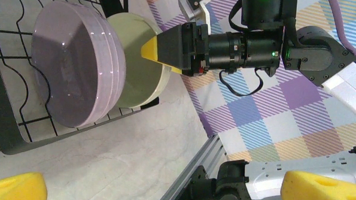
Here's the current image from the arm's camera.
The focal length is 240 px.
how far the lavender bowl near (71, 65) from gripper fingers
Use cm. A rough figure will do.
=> 29 cm.
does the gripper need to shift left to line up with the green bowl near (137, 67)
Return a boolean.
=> True
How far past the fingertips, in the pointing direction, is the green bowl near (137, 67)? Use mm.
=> 305 mm.
